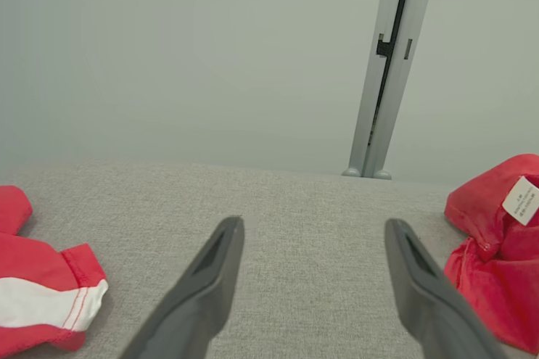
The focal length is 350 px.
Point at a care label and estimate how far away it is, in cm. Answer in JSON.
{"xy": [524, 199], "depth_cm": 24.8}
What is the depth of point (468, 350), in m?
0.064
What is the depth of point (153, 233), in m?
0.291
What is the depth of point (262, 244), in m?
0.291
